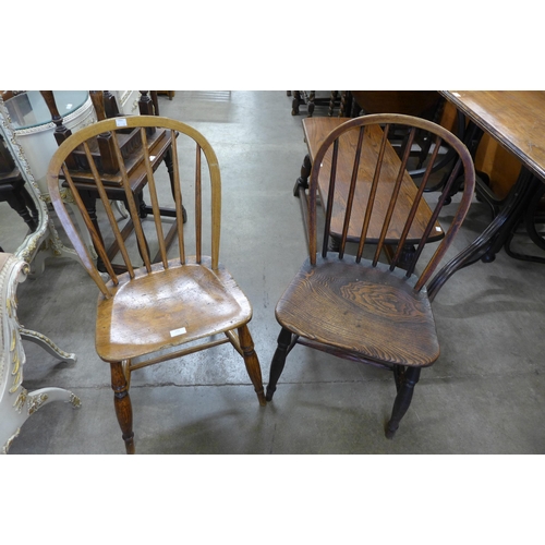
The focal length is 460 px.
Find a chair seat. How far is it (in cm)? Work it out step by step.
Location: (361, 312)
Opposite edges: (289, 286), (437, 340)
Span in pixels = √((437 - 289)² + (340 - 286)²) = 158 px
Actual span ≈ 37.0 cm
Depth = focal length · actual span / span in pixels = 460 · 37.0 / 158 = 107.7 cm
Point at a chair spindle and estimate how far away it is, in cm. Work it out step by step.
Location: (133, 208)
Opposite edges: (114, 138), (148, 271)
Span in pixels = √((148 - 114)² + (271 - 138)²) = 137 px
Actual span ≈ 34.3 cm
Depth = focal length · actual span / span in pixels = 460 · 34.3 / 137 = 115.2 cm
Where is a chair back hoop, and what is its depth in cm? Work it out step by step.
Location: (130, 196)
Opposite edges: (49, 188), (219, 194)
Span in pixels = √((219 - 49)² + (194 - 188)²) = 170 px
Actual span ≈ 38.2 cm
Depth = focal length · actual span / span in pixels = 460 · 38.2 / 170 = 103.4 cm
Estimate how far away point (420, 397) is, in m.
1.323
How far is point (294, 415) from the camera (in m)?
1.275
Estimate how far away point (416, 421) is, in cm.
126.9
